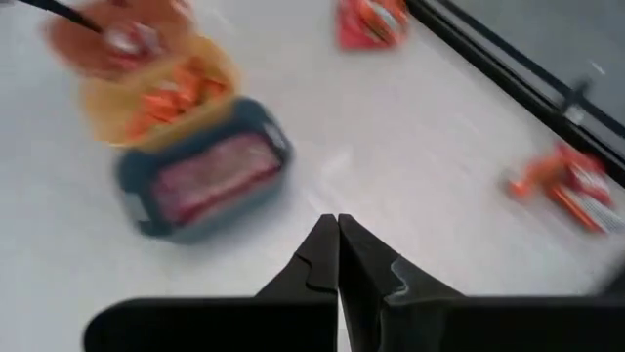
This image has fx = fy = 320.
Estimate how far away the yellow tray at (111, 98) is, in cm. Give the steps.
Real span ~ 15.8 cm
Edge pixels: (92, 127), (235, 67)
Span in pixels = sqrt((235 - 92)**2 + (127 - 67)**2) = 155 px
Depth = focal length * real span / span in pixels = 320 * 15.8 / 155 = 32.6 cm
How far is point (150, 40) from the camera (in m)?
0.402
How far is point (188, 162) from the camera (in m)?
0.348
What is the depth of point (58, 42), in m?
0.372
